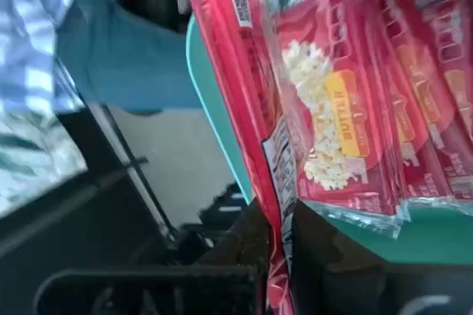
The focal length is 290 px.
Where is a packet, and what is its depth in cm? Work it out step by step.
Pixel: (350, 183)
Edges: (300, 127), (392, 110)
Size in the image = sqrt((392 - 300)**2 + (127 - 110)**2) = 94 px
True size ~ 6.5 cm
Distance from the camera = focal length * true size / size in the image = 290 * 6.5 / 94 = 20.1 cm
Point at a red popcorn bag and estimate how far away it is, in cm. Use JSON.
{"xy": [409, 33], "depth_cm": 19.4}
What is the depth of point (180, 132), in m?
1.452
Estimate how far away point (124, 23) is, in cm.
57.1
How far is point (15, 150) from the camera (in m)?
1.378
